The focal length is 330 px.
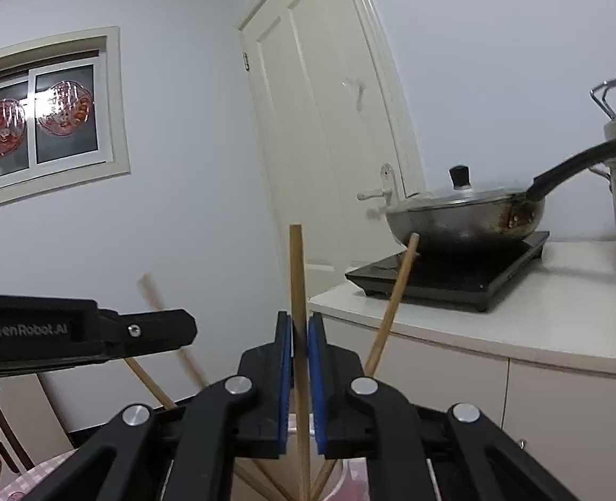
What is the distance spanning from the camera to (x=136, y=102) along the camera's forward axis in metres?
1.369

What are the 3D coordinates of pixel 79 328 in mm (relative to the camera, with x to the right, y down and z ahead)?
(-61, 22, 72)

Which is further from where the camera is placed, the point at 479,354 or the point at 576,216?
the point at 576,216

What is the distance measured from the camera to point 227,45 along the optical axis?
1.602 metres

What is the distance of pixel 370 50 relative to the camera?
918mm

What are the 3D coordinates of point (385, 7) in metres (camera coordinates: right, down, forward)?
(0.250, -0.755, 0.813)

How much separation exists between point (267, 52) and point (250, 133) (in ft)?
1.494

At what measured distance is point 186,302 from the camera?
1.518 meters

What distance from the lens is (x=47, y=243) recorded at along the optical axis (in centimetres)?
116.8

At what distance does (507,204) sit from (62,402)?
1.819 meters

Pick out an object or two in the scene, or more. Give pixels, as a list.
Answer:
- upright wooden chopstick (298,273)

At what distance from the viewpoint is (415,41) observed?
78.2 centimetres

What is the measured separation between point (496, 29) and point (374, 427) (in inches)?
35.08

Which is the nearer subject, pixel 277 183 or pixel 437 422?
pixel 437 422

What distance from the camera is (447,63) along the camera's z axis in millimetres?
729

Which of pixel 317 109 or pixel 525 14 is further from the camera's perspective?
pixel 317 109

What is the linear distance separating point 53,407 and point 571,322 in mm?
1859

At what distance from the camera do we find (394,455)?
0.058 meters
